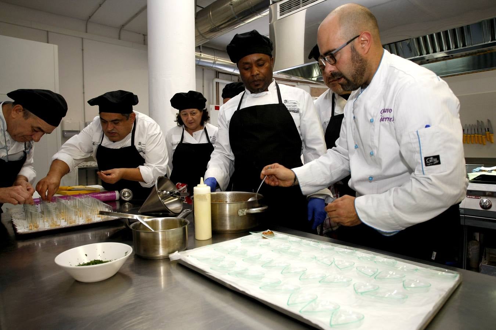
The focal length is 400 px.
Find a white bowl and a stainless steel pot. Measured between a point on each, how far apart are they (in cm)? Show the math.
White bowl: at (93, 255), depth ~ 123.4 cm
Stainless steel pot: at (235, 211), depth ~ 148.2 cm
Difference across the image ~ 44.5 cm
Depth difference = 148.2 - 123.4 = 24.8 cm
Straight-line distance = sqrt(difference across the image**2 + depth difference**2) = sqrt(44.5**2 + 24.8**2) = 50.9 cm
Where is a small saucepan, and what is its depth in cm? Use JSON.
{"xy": [160, 237], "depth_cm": 125.0}
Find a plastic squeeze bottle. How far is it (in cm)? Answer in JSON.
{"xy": [202, 211], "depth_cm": 143.7}
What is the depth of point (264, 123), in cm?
210.9
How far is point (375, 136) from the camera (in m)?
1.447
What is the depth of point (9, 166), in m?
2.153
